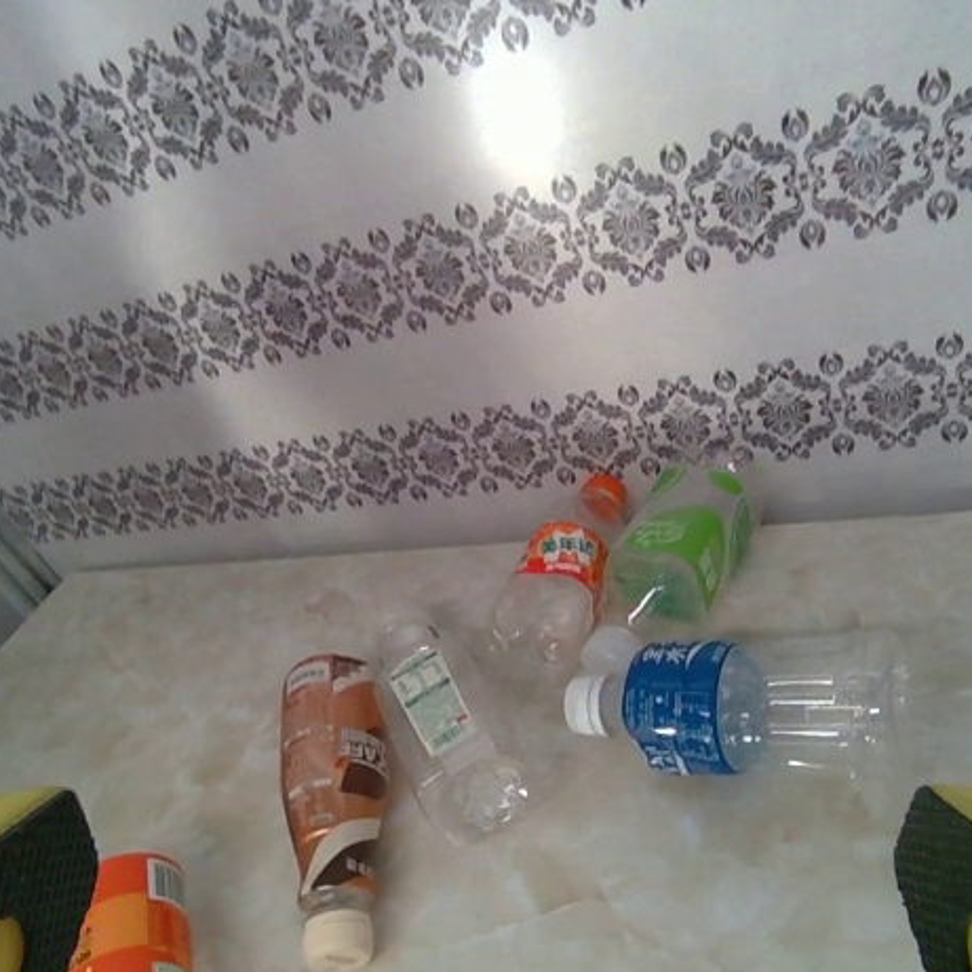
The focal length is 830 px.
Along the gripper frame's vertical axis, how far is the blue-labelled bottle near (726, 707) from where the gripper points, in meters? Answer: Move 0.163 meters down.
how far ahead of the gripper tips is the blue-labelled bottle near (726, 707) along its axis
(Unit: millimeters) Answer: The blue-labelled bottle near (726, 707) is 222 millimeters ahead.
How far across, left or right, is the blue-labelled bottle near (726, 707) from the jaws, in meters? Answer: Approximately 0.103 meters to the right.
